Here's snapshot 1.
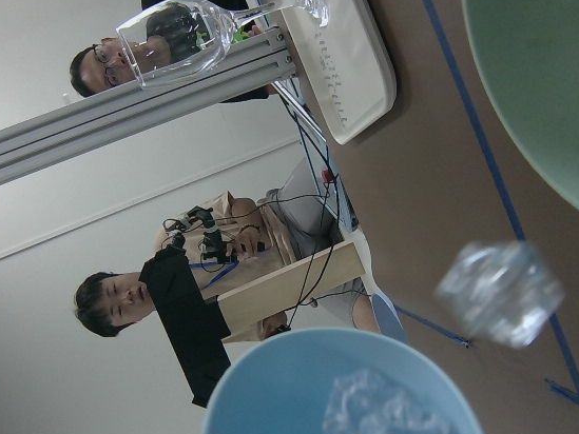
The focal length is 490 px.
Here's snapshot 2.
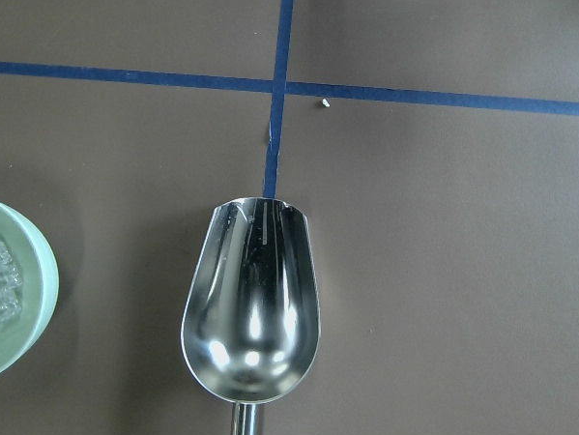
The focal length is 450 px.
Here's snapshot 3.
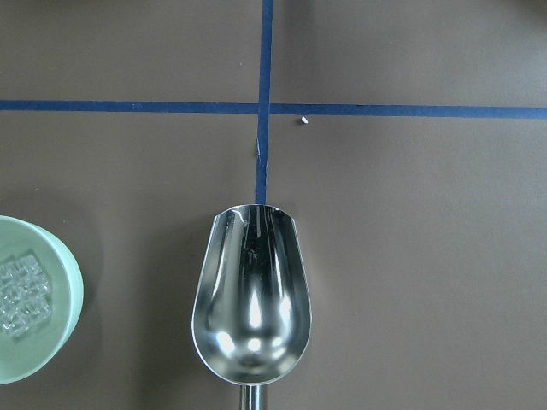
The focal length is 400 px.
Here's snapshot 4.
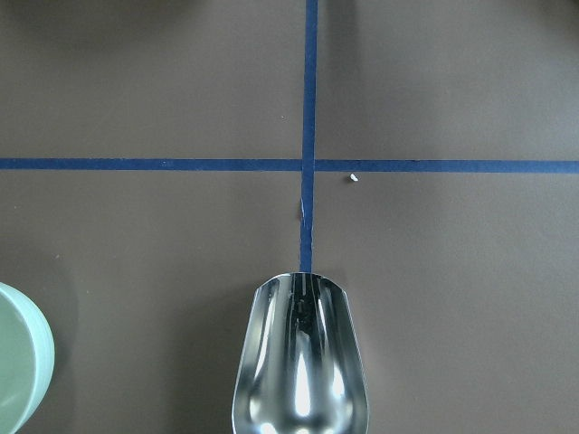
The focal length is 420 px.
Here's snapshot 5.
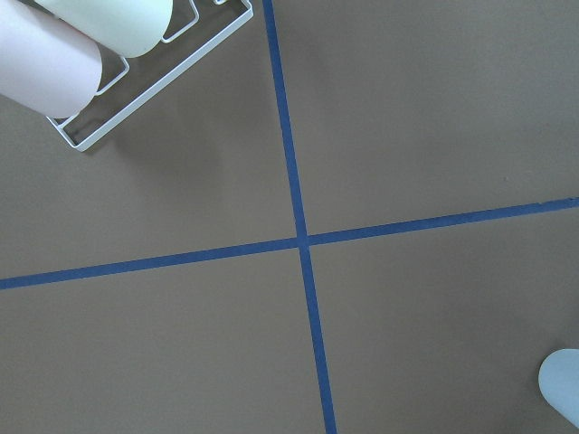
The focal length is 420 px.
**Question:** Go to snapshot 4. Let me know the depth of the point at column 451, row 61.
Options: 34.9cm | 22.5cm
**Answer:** 34.9cm

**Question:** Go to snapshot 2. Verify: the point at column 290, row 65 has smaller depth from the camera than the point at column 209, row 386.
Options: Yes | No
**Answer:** No

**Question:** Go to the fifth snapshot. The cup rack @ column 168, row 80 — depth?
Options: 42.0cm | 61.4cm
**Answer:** 42.0cm

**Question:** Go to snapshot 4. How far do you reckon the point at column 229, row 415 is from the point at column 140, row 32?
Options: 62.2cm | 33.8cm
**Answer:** 33.8cm

